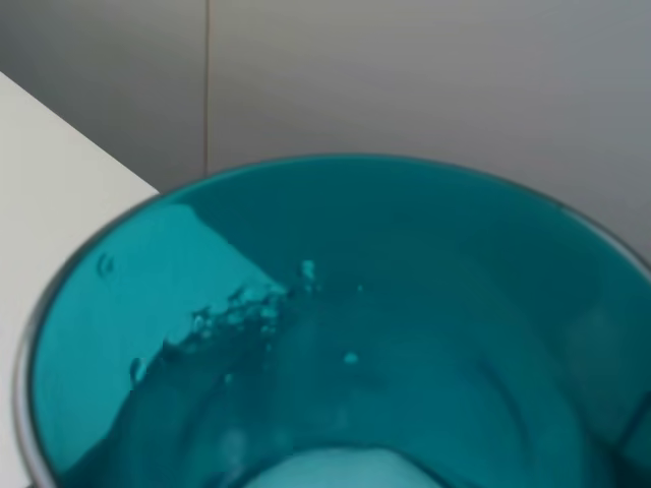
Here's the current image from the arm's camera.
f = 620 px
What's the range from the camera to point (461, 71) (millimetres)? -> It's 340 mm away.
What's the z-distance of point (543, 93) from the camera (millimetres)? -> The depth is 321 mm.
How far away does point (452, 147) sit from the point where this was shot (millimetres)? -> The depth is 365 mm.
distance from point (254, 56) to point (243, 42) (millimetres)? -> The distance is about 12 mm.
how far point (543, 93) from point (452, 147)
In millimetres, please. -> About 62 mm apart.
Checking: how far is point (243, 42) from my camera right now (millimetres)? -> 413 mm.
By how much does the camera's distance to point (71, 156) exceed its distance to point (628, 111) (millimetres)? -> About 68 mm.
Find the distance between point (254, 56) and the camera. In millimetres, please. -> It's about 413 mm away.
